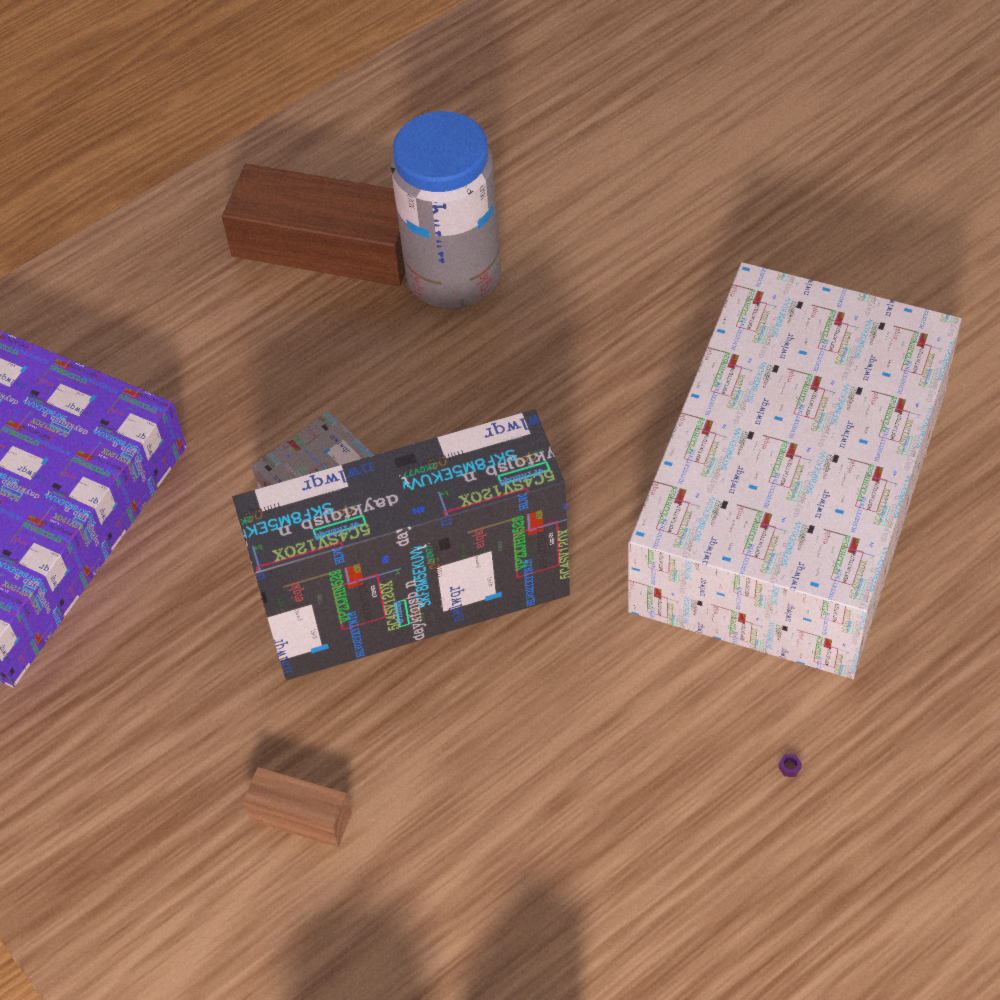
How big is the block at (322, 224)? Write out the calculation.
True span ≈ 13.8 cm
Edge pixels: (226, 207), (400, 238)
Span in the image = sqrt((400 - 226)^2 + (238 - 207)^2) = 177 px
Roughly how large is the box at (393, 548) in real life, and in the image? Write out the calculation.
True span ≈ 20.2 cm
Edge pixels: (259, 588), (565, 499)
Span in the image = sqrt((565 - 259)^2 + (588 - 499)^2) = 319 px
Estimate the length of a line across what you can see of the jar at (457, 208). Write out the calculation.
True span ≈ 7.1 cm
Edge pixels: (397, 214), (495, 205)
Span in the image = sqrt((495 - 397)^2 + (214 - 205)^2) = 98 px
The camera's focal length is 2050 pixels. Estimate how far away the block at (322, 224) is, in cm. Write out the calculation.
Depth = focal length * true span / span in the image = 2050 * 13.8 / 177 = 159.8 cm
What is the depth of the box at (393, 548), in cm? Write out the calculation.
Depth = focal length * true span / span in the image = 2050 * 20.2 / 319 = 129.8 cm
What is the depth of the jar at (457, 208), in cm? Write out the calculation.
Depth = focal length * true span / span in the image = 2050 * 7.1 / 98 = 148.5 cm
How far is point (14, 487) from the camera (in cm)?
141.7
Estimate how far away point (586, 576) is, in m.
1.42
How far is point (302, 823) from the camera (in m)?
1.31
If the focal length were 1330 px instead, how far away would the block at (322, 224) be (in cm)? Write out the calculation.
Depth = focal length * true span / span in the image = 1330 * 13.8 / 177 = 103.7 cm
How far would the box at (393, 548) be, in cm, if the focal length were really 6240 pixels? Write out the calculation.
Depth = focal length * true span / span in the image = 6240 * 20.2 / 319 = 395.1 cm
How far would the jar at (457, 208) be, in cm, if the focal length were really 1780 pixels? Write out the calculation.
Depth = focal length * true span / span in the image = 1780 * 7.1 / 98 = 129.0 cm
